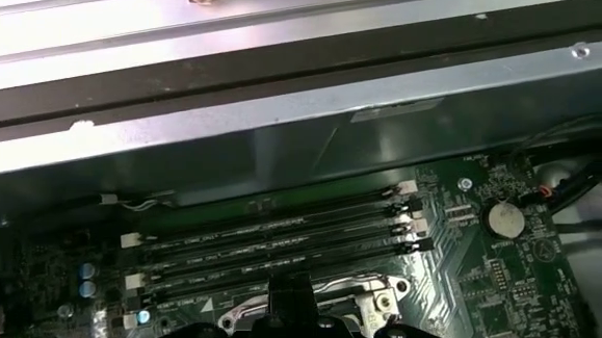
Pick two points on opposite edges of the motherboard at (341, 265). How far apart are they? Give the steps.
Actual size ≈ 30.3 cm
Endpoints: (12, 266), (569, 265)
Size in pixels = √((569 - 12)² + (266 - 265)²) = 557 px
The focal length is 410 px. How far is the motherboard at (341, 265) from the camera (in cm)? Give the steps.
Depth = focal length × actual size / size in pixels = 410 × 30.3 / 557 = 22.3 cm
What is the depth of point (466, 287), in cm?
22.1
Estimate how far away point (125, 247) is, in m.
0.207
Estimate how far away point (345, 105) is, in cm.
9.0
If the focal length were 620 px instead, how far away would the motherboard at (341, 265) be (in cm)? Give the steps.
Depth = focal length × actual size / size in pixels = 620 × 30.3 / 557 = 33.7 cm
